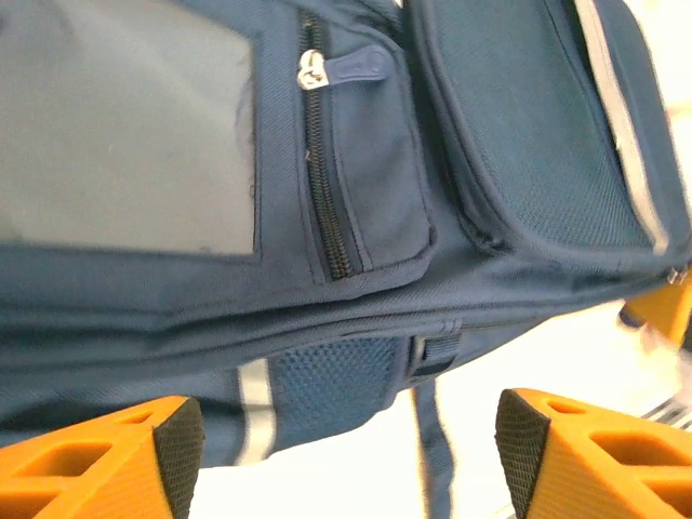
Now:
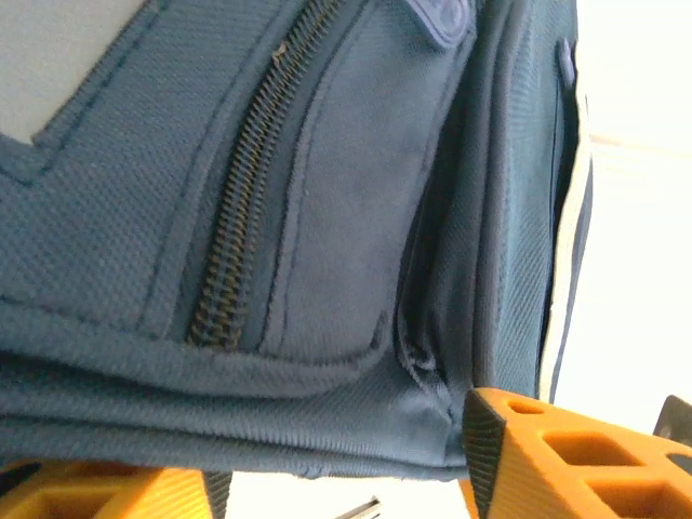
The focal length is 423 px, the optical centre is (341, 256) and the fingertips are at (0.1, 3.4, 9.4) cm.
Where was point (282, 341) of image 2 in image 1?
[372, 262]
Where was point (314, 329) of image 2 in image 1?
[386, 252]
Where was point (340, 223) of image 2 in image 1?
[376, 203]
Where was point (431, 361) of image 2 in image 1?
[495, 239]
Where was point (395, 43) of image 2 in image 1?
[358, 98]
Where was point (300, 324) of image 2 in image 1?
[377, 253]
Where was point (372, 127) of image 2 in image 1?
[371, 146]
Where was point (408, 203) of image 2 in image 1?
[415, 168]
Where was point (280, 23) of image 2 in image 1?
[300, 144]
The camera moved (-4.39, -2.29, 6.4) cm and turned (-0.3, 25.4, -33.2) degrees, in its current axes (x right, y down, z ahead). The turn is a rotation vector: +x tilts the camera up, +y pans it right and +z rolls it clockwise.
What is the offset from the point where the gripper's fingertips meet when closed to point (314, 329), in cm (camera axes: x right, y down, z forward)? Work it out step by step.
In image 1: (386, 252)
Lens distortion: small
With the camera's turn undone = (386, 252) rotated by (0.3, -25.4, 33.2) degrees = (199, 221)
Disparity in x = 199 - 314 = -115 px
Pixels from centre = 199 - 341 = -142 px
Depth = (focal length * move right - pixels from centre * move ahead) / disparity = (423 * (-4.39) - (-142) * 6.4) / (-115) = (-1856.97 - (-908.8)) / (-115) = -948.17 / (-115) = 8.2 cm
Right of the camera = (x - centre x) * depth / focal length = (314 - 341) * 8.2 / 423 = -0.5 cm
Down from the camera = (y - centre y) * depth / focal length = (329 - 256) * 8.2 / 423 = 1.4 cm
From the fingertips = (right, down, depth) - fingertips = (-0.5, 1.4, 8.2) - (0.1, 3.4, 9.4) = (-0.6, -2.0, -1.2) cm
If I closed now, would that point be between the fingertips? no
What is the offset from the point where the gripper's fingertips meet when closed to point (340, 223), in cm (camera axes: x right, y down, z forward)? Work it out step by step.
In image 1: (376, 203)
Lens distortion: small
With the camera's turn undone = (376, 203) rotated by (0.3, -25.4, 33.2) degrees = (219, 172)
Disparity in x = 219 - 340 = -121 px
Pixels from centre = 219 - 341 = -122 px
Depth = (focal length * move right - pixels from centre * move ahead) / disparity = (423 * (-4.39) - (-122) * 6.4) / (-121) = (-1856.97 - (-780.8)) / (-121) = -1076.17 / (-121) = 8.9 cm
Right of the camera = (x - centre x) * depth / focal length = (340 - 341) * 8.9 / 423 = 0.0 cm
Down from the camera = (y - centre y) * depth / focal length = (223 - 256) * 8.9 / 423 = -0.7 cm
From the fingertips = (right, down, depth) - fingertips = (0.0, -0.7, 8.9) - (0.1, 3.4, 9.4) = (-0.1, -4.1, -0.5) cm
If I closed now, would that point be between the fingertips? no
